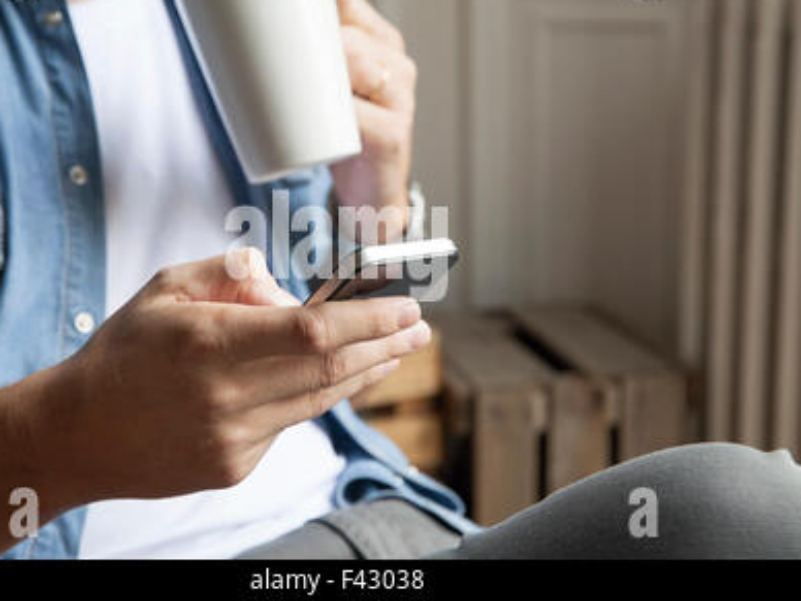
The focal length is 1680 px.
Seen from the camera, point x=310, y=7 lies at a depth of ninety-two centimetres.
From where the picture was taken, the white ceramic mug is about ninety-two centimetres away.
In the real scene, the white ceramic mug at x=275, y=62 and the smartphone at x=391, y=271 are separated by twenty centimetres, point to point.
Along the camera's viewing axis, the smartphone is seventy-seven centimetres out.
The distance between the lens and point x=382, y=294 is seventy-nine centimetres.
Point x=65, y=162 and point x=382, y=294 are twenty-nine centimetres apart.
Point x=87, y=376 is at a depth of eighty centimetres.
